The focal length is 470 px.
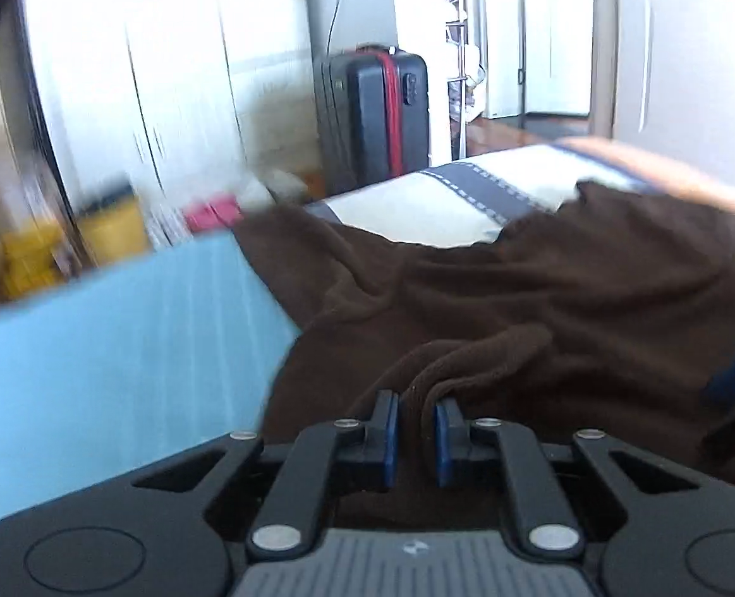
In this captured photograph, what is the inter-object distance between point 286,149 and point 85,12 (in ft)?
3.156

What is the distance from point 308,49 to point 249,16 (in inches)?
10.98

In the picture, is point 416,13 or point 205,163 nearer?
point 416,13

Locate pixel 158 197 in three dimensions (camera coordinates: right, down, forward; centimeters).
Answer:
(-76.5, -36.3, 157.5)

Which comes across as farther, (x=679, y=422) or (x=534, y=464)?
(x=679, y=422)

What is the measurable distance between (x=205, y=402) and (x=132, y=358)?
98mm

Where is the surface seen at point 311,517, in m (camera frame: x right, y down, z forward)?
(-0.009, 0.034, 0.068)

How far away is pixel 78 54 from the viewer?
46.57 inches

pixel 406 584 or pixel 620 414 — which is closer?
pixel 406 584

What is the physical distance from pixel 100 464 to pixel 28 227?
62.63 inches

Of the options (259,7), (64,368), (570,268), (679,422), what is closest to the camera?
(679,422)

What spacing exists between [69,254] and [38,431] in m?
1.348

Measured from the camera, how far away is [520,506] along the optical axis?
0.221ft

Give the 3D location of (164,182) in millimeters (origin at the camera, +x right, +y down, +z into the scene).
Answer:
(-743, -413, 1563)

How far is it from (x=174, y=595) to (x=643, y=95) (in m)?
1.865

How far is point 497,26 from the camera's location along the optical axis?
7.137 ft

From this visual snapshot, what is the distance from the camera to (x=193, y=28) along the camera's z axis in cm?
136.0

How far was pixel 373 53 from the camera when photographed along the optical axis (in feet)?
3.342

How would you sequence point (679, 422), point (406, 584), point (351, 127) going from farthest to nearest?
1. point (351, 127)
2. point (679, 422)
3. point (406, 584)

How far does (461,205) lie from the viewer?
472mm

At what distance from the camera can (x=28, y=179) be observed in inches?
52.10

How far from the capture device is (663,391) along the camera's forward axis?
0.649 feet

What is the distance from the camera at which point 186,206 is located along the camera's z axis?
64.73 inches
